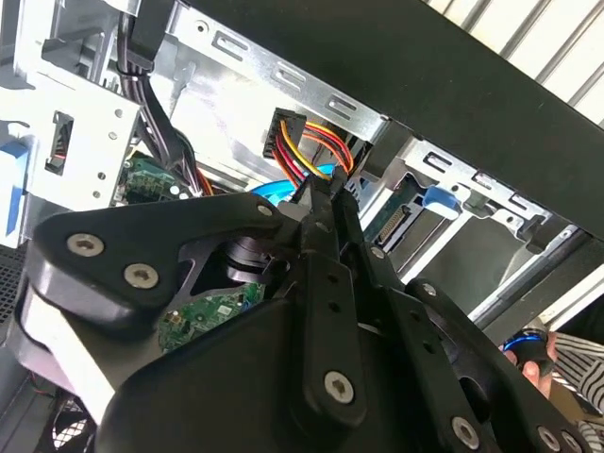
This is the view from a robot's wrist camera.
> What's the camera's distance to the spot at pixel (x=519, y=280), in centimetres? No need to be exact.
approximately 19 centimetres
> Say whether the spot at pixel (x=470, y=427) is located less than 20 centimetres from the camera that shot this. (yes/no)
yes
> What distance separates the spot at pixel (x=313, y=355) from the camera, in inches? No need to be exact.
approximately 3 inches
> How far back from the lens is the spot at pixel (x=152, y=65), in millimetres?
approximately 130 millimetres
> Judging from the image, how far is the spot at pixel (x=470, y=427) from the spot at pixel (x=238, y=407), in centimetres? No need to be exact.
approximately 4 centimetres
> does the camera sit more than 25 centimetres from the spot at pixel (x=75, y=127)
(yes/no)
no
